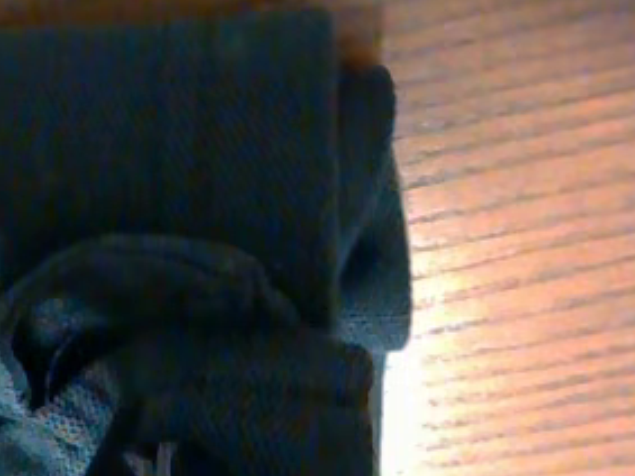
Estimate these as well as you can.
Depth reading at point column 497, row 378?
A: 30 cm
B: 20 cm
C: 13 cm
D: 9 cm
-> C
Can you see whether point column 268, row 126 or point column 615, row 221 is farther from the camera?
A: point column 268, row 126
B: point column 615, row 221
-> B
What's the depth of point column 129, row 248 in this frame?
A: 10 cm
B: 101 cm
C: 21 cm
D: 46 cm
-> A
the depth at point column 436, row 70?
A: 4 cm
B: 6 cm
C: 10 cm
-> C
Compute the depth of point column 167, row 200 in camera coordinates.
A: 10 cm
B: 31 cm
C: 17 cm
-> A
Let me know the depth of point column 295, row 50.
A: 5 cm
B: 9 cm
-> B
Point column 167, row 200 to point column 497, row 378, how far?
A: 7 cm
B: 4 cm
-> A
